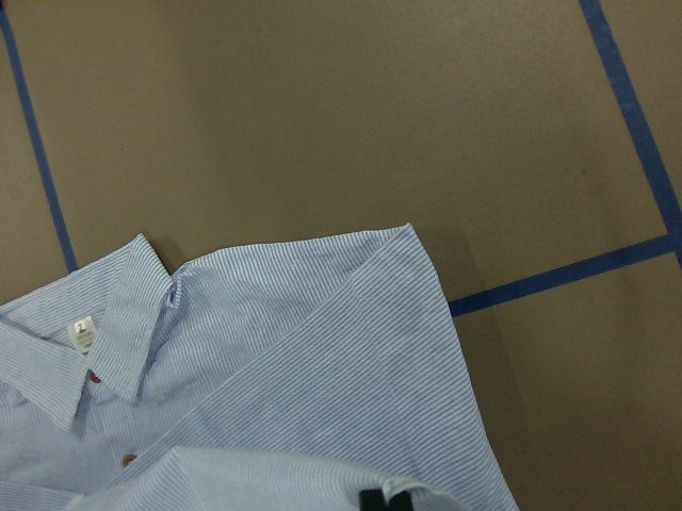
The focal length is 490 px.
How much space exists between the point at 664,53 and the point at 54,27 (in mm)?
419

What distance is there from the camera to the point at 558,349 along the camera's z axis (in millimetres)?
282

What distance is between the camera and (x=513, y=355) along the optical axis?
28.9 centimetres

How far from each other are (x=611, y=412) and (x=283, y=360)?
0.196 m

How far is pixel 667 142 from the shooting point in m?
0.267

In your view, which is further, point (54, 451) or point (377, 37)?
point (54, 451)

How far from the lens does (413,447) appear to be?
0.980ft

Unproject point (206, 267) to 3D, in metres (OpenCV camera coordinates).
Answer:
(-0.092, 0.009, 0.333)

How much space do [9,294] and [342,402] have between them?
0.940ft

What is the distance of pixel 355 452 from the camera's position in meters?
0.310

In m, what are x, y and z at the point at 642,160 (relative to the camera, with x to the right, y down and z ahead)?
(0.165, -0.052, 0.270)

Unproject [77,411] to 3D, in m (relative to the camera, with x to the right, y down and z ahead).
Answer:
(-0.199, 0.119, 0.370)

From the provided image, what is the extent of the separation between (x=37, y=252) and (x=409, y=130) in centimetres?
30.1

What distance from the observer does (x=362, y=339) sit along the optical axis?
30.8cm

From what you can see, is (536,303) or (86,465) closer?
(536,303)

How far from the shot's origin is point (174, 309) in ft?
1.115

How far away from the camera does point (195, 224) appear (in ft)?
1.136

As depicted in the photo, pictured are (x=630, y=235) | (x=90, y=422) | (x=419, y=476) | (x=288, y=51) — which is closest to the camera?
(x=630, y=235)

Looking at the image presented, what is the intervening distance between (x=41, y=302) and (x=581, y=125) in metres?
0.398

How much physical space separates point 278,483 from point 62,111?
331mm

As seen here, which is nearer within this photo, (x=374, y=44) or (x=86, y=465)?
(x=374, y=44)

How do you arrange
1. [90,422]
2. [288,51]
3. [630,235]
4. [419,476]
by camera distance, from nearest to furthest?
[630,235]
[419,476]
[288,51]
[90,422]

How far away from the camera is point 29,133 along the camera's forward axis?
0.387m
